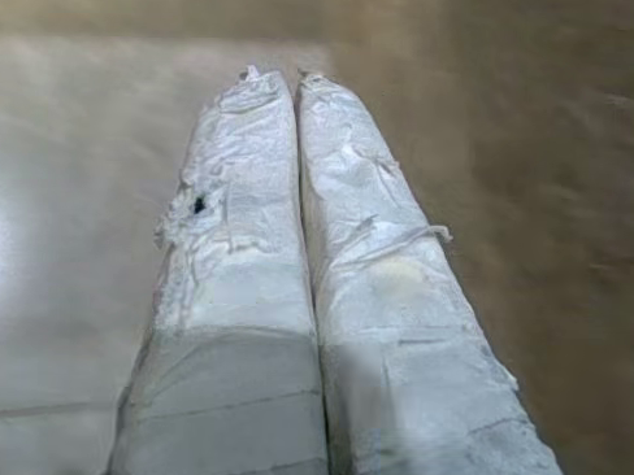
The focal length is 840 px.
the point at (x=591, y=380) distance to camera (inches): 22.0
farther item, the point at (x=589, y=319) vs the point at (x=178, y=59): point at (x=178, y=59)
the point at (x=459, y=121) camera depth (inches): 26.2
